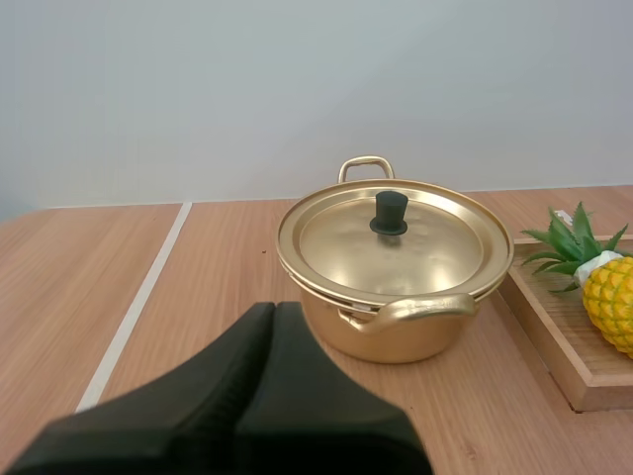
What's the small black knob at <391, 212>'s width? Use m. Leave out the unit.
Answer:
0.021
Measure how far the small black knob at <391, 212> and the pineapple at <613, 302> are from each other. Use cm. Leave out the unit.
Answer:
15.7
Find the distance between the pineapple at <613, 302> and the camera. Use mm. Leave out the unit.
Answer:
250
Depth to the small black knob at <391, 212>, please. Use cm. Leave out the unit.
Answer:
26.8
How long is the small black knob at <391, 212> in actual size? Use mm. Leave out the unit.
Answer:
32
